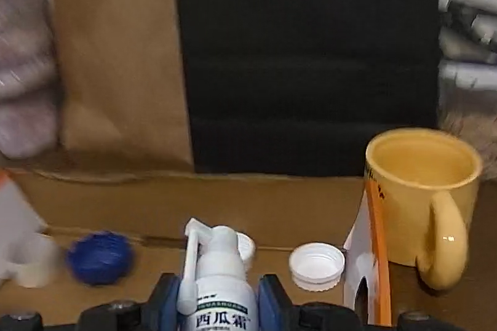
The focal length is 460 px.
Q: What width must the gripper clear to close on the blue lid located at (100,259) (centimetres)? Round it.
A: about 5 centimetres
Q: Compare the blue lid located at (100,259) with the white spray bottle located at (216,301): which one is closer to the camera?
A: the white spray bottle
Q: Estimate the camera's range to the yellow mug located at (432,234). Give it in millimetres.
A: about 301 millimetres
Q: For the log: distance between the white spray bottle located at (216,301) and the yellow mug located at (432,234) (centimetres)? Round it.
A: about 23 centimetres
